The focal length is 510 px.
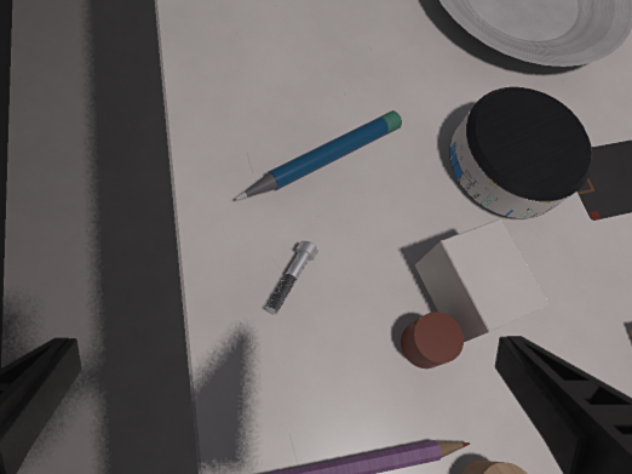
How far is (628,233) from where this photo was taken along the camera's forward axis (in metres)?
0.356

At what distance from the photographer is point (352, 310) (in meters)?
0.304

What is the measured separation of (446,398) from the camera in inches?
11.55

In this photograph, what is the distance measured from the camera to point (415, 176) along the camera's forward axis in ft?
1.135

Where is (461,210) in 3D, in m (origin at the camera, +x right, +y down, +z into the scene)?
(0.097, -0.018, 0.342)

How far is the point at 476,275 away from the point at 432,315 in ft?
0.106

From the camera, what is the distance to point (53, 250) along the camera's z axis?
90.7 cm

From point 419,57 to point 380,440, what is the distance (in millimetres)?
271

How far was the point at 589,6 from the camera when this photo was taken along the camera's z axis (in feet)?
1.391

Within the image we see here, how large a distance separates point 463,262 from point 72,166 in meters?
0.902

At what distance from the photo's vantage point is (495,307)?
27.2 centimetres

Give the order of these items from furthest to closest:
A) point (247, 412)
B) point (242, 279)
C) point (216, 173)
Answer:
point (216, 173) > point (242, 279) > point (247, 412)

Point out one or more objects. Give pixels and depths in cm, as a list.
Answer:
- marker (325,154): 32.6 cm
- bolt (292,274): 29.5 cm
- block (481,280): 27.7 cm
- card (630,178): 37.3 cm
- can (521,153): 32.3 cm
- pencil (337,470): 26.0 cm

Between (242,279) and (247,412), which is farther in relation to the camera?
(242,279)

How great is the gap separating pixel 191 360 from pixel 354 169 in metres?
0.160

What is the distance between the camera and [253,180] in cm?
32.5

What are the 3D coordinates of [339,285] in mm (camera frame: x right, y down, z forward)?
(14, 29, 308)
